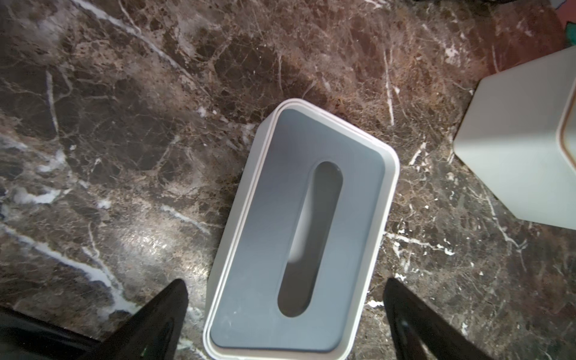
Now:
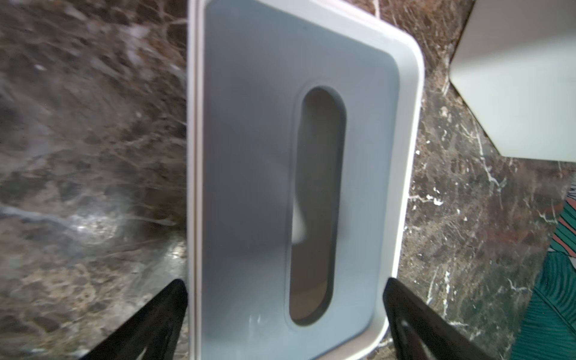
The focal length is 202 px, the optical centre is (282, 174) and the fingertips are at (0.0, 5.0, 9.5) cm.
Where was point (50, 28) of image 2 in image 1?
[213, 127]
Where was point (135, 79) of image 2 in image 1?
[244, 150]
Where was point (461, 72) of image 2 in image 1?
[463, 148]
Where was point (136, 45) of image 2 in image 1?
[247, 133]
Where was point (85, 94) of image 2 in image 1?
[220, 158]
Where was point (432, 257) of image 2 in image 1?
[446, 304]
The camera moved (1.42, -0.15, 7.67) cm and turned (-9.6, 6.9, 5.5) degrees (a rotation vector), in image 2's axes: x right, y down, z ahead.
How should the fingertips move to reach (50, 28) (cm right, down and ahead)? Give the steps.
In image 1: (213, 127)
Lens distortion: small
Corrected for the turn = (213, 127) rotated by (9.6, -6.9, -5.5) degrees = (173, 95)
Disparity in x = 173 - 50 = 123 px
Pixels from centre = 173 - 282 = -109 px
Depth = (focal length × move right - pixels from centre × move ahead) / disparity = (202 × 1.42 - (-109) × 7.67) / 123 = (286.84 - (-836.03)) / 123 = 1122.87 / 123 = 9.1 cm
Right of the camera ≈ -10.5 cm
Down from the camera ≈ -6.2 cm
From the fingertips = (right, down, depth) - fingertips = (-10.5, -6.2, 9.1) - (0.0, 5.0, 9.5) = (-10.5, -11.2, -0.4) cm
Would the fingertips close on that exact spot? no
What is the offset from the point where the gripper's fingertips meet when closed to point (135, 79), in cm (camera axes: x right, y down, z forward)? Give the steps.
In image 1: (244, 150)
Lens distortion: small
Corrected for the turn = (244, 150) rotated by (9.6, -6.9, -5.5) degrees = (212, 119)
Disparity in x = 212 - 135 = 77 px
Pixels from centre = 212 - 282 = -70 px
Depth = (focal length × move right - pixels from centre × move ahead) / disparity = (202 × 1.42 - (-70) × 7.67) / 77 = (286.84 - (-536.9)) / 77 = 823.74 / 77 = 10.7 cm
Right of the camera ≈ -7.8 cm
Down from the camera ≈ -4.7 cm
From the fingertips = (right, down, depth) - fingertips = (-7.8, -4.7, 10.7) - (0.0, 5.0, 9.5) = (-7.8, -9.7, 1.2) cm
Would the fingertips close on that exact spot? no
